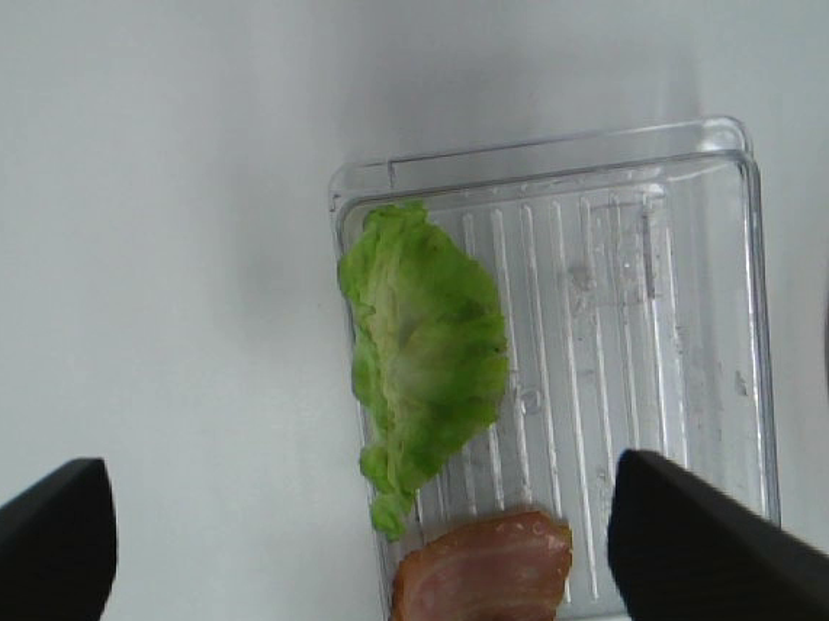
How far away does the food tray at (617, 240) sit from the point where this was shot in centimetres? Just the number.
27.8
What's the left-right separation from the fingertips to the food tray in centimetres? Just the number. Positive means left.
-10.1
